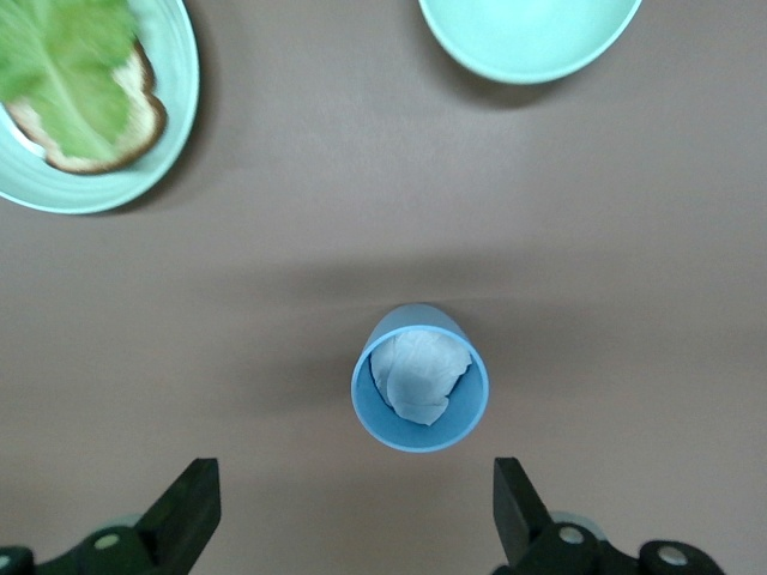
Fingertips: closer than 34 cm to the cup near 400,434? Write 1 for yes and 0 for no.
1

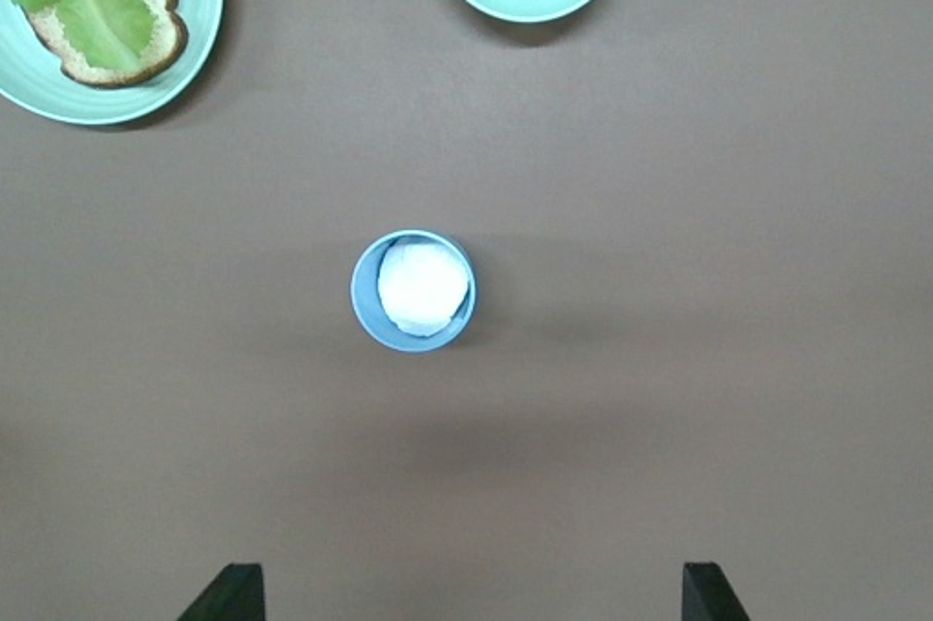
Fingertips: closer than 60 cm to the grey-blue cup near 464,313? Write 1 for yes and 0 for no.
1

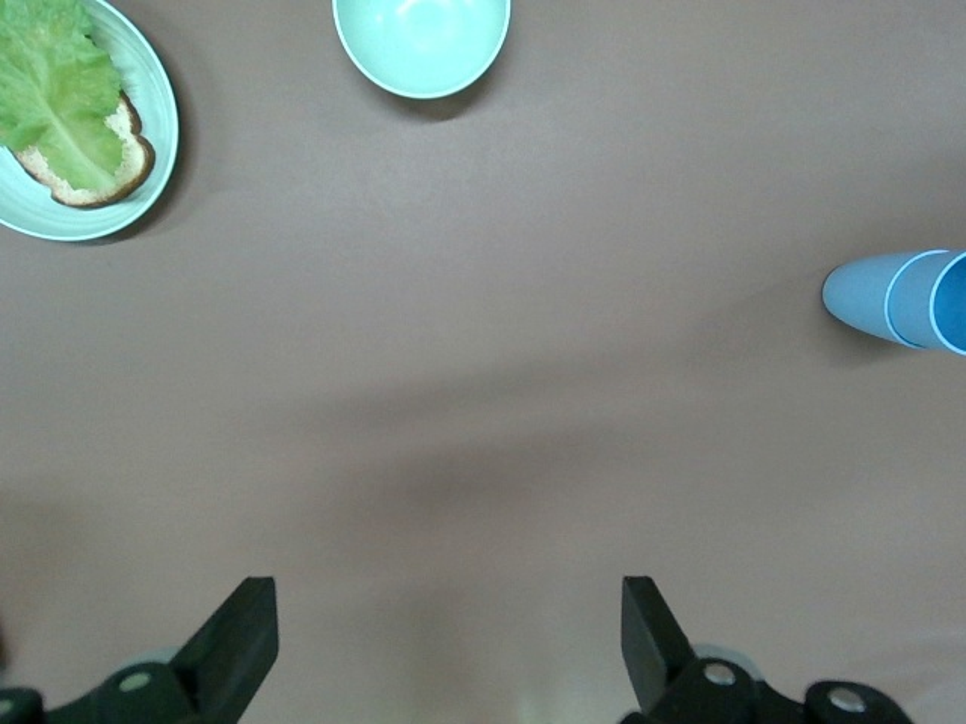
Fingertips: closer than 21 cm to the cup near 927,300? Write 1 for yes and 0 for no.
0

